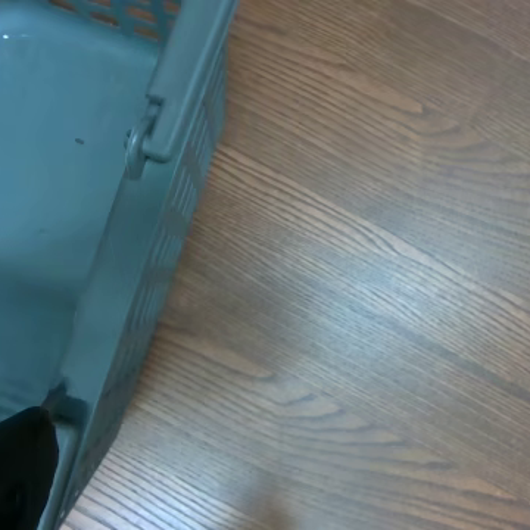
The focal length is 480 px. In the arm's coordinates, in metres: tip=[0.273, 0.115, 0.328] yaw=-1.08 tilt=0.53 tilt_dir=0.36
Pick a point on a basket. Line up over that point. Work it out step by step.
Basket: pixel (25, 115)
Going straight down, the gripper lands at: (270, 328)
Gap right in the picture ≈ -0.216 m
Gap up in the picture ≈ 0.183 m
Picture right, in the arm's axes = (cos(yaw), sin(yaw)) = (cos(-1.08), sin(-1.08)) = (0.471, -0.882)
Picture up, in the arm's axes = (-sin(yaw), cos(yaw)) = (0.882, 0.471)
Move = gap right × picture right + gap up × picture up = -0.216 × (0.471, -0.882) + 0.183 × (0.882, 0.471) = (0.060, 0.277) m
Goal = tip + move = (0.273, 0.115) + (0.060, 0.277) = (0.333, 0.392) m
Length of the move = √(0.060² + 0.277²) = 0.283 m
Lined up before moving (within 0.02 m)? 0.283 ≥ 0.02, so no
